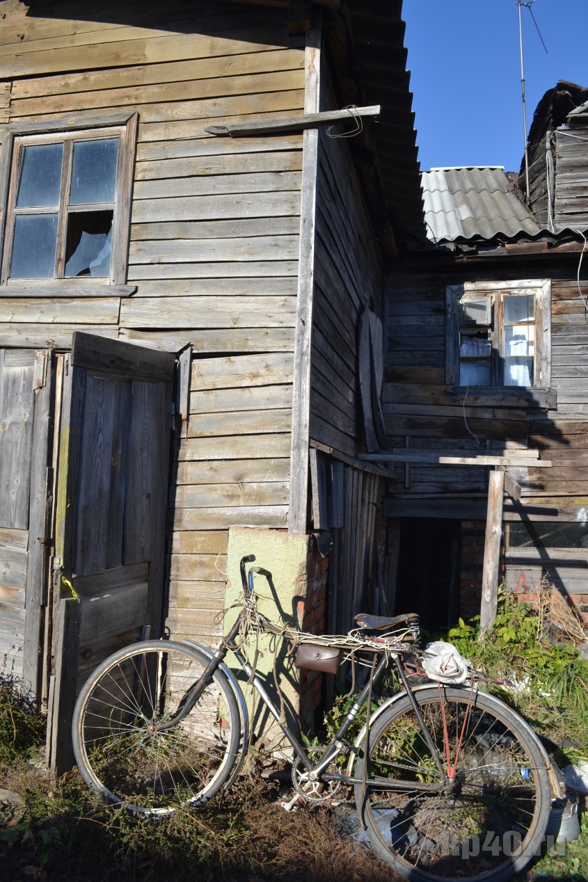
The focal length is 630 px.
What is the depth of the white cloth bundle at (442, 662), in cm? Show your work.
Opposite edges: (421, 663), (467, 663)
True span ≈ 24.1 cm
Span in the image = 467 - 421 = 46 px
Distance = focal length * true span / span in the image = 630 * 24.1 / 46 = 330.1 cm
